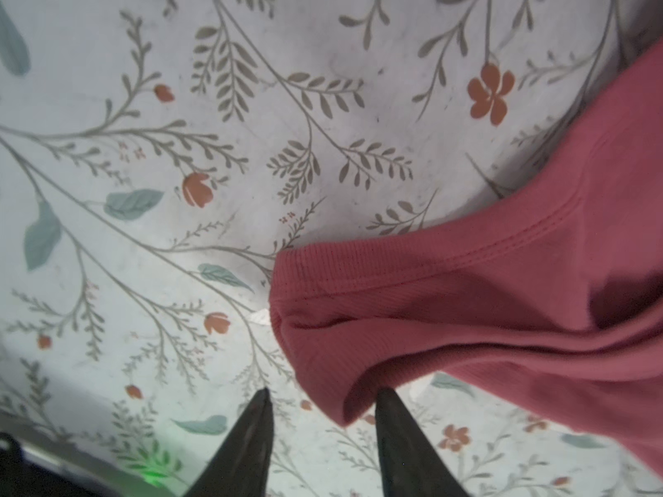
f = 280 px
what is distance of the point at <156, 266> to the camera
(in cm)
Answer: 11.7 centimeters, roughly.
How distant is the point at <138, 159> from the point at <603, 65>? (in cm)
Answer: The distance is about 17.6 centimeters.
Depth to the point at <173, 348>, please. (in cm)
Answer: Approximately 13.0 centimeters.
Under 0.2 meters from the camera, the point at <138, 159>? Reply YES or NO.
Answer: YES
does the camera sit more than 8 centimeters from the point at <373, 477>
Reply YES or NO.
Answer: YES
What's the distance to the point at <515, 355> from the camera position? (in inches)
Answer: 5.2 inches or so.
